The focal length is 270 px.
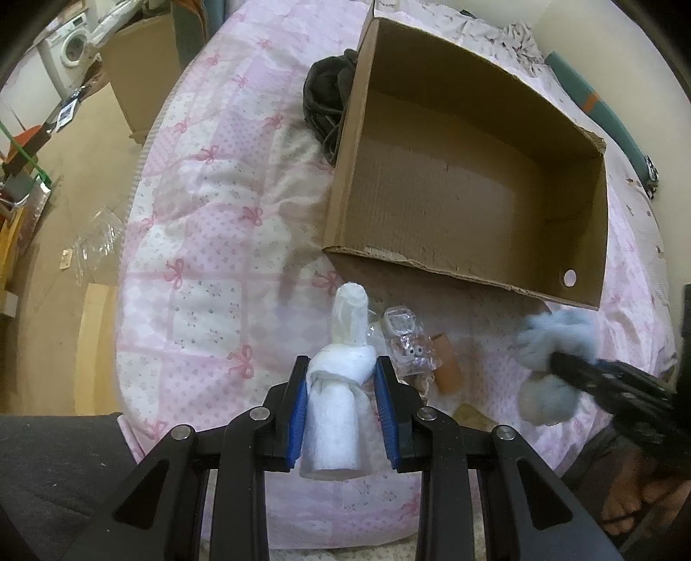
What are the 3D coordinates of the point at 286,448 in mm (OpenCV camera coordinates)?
(-16, 45, 67)

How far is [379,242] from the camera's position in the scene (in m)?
0.229

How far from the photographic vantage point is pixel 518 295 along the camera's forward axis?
0.239m

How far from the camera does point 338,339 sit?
0.121 metres

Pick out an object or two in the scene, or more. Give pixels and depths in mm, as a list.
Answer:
- box (467, 181): 241 mm
- brown tube (445, 367): 204 mm
- rolled white towel (339, 406): 93 mm
- pink quilt (194, 242): 188 mm
- dark garment (328, 99): 234 mm
- blue plush (557, 345): 137 mm

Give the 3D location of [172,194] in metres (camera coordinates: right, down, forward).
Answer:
(-0.166, -0.096, 0.208)

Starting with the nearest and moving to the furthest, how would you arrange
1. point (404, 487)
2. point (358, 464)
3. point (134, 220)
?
point (358, 464) → point (404, 487) → point (134, 220)

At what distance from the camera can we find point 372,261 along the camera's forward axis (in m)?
0.221

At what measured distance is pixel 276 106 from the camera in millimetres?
254

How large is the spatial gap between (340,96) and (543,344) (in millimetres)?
303

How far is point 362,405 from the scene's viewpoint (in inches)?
3.85

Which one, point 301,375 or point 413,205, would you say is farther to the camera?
point 413,205

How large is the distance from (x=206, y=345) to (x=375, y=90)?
28.2cm

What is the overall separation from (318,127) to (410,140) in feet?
0.330

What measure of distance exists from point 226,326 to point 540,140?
14.60 inches

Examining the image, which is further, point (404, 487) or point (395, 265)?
point (395, 265)

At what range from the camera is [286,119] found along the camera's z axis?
0.827 ft

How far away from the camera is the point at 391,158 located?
0.751 feet
